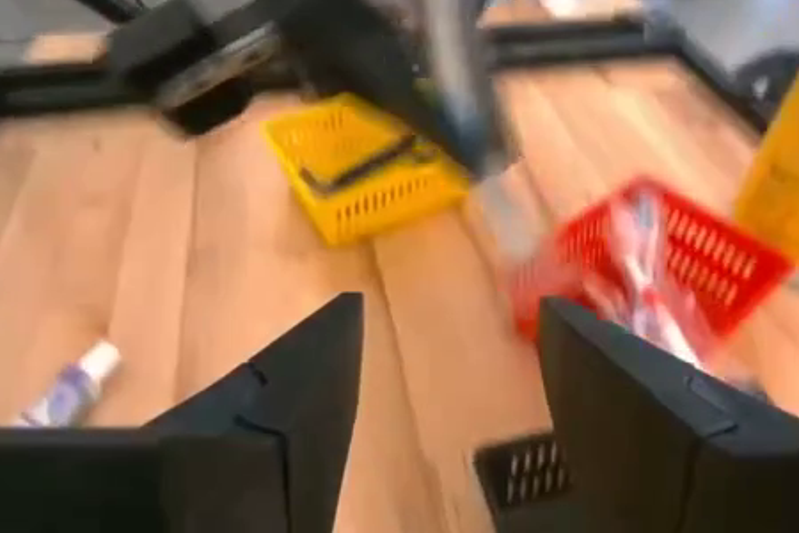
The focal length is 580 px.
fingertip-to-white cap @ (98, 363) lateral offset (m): 0.192 left
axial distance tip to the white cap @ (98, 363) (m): 0.190
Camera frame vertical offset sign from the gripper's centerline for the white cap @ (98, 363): down
